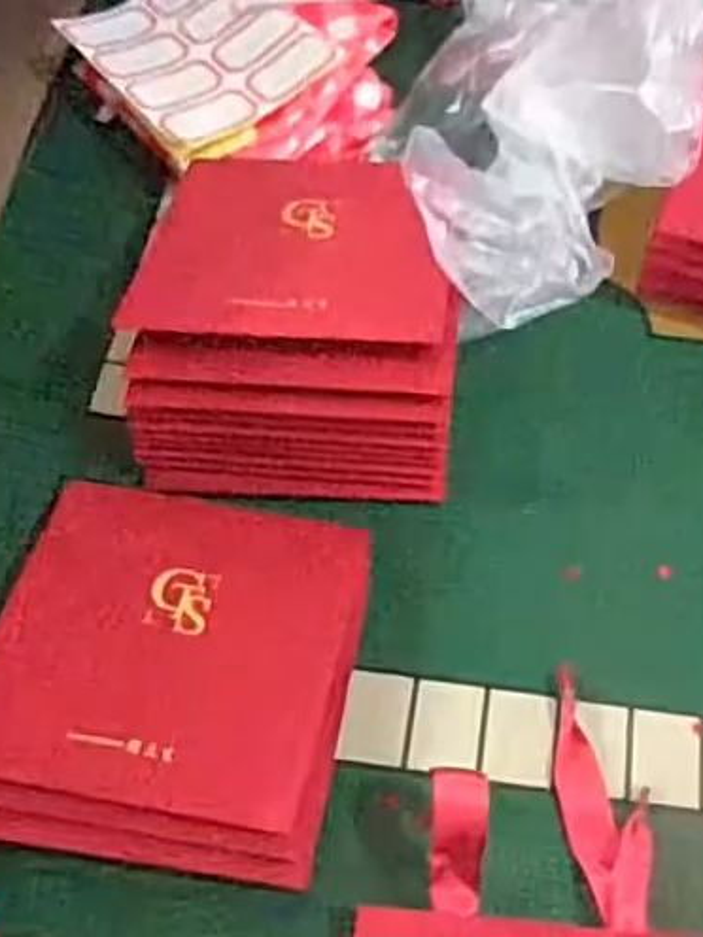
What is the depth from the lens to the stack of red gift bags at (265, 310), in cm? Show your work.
Edges: (114, 321), (459, 321)
True span across the line of sight ≈ 16.4 cm
Span in pixels = 459 - 114 = 345 px
Focal length ≈ 1080 px
Depth = focal length * true span / span in pixels = 1080 * 16.4 / 345 = 51.3 cm
